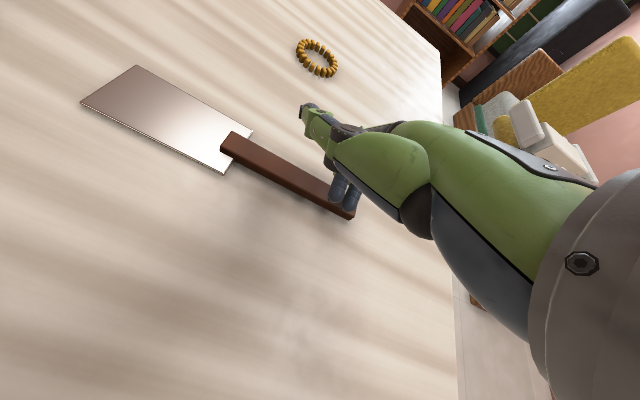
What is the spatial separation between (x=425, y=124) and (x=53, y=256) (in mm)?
210

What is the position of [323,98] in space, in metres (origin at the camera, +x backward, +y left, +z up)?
(-0.300, -0.005, 0.134)

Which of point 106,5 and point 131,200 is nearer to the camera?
point 131,200

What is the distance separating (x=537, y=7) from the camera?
2.227 metres

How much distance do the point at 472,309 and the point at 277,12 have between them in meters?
1.754

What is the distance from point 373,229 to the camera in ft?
0.806

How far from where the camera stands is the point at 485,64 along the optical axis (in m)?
2.755

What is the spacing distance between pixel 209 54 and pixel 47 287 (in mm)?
237

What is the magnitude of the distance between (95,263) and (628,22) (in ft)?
12.566

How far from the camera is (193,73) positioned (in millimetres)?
222

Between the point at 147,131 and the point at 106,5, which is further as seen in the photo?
the point at 106,5

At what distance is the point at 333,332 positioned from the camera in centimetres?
18.2

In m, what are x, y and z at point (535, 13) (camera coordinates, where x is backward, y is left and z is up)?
(-2.263, -2.154, 1.864)

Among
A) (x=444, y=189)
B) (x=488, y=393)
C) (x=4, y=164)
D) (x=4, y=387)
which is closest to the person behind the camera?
(x=444, y=189)

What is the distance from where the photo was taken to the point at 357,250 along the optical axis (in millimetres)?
225

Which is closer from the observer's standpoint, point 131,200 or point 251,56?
point 131,200

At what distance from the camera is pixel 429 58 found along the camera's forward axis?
1.815 ft

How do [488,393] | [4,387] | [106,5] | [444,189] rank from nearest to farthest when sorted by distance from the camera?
[444,189], [4,387], [106,5], [488,393]

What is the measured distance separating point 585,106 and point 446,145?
1853 mm

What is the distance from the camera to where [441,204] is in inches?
2.63

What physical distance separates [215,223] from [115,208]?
0.202 ft

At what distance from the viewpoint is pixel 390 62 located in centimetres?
44.1

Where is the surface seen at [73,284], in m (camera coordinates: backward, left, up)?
(-0.128, 0.139, -0.048)
